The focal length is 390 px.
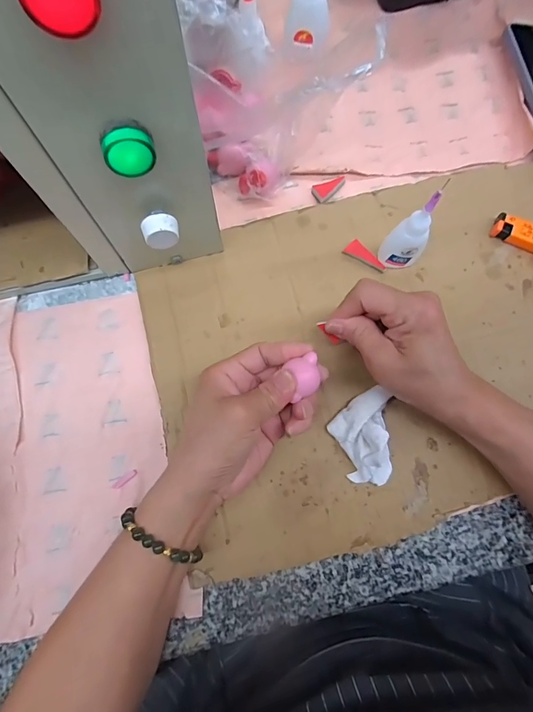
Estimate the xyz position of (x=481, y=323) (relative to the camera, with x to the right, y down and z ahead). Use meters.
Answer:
(0.189, -0.029, 0.339)

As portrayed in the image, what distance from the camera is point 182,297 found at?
1.116ft

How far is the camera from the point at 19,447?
31.1cm

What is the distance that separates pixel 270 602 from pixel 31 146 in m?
0.331

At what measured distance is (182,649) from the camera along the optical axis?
0.278m

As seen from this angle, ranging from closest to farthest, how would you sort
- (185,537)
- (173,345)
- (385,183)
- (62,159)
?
(62,159) → (185,537) → (173,345) → (385,183)

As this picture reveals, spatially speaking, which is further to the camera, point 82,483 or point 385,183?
point 385,183

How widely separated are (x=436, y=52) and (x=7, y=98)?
0.441m

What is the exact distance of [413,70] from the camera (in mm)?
413

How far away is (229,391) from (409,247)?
18.7 cm

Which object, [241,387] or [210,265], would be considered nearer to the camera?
[241,387]

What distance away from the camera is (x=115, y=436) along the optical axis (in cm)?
31.4

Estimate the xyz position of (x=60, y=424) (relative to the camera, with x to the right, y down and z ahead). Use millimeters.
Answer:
(-169, 56, 315)

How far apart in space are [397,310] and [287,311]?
0.355 ft

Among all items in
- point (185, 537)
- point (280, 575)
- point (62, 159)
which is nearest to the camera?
point (62, 159)

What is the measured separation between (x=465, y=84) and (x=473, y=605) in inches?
20.68

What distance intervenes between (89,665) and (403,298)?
292 mm

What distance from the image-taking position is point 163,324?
332 mm

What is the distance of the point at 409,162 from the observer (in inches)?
15.10

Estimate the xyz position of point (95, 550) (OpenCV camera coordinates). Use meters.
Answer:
(-0.130, 0.147, 0.291)

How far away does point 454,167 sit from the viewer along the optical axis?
381mm

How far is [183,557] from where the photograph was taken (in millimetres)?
250

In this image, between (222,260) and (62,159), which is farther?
(222,260)
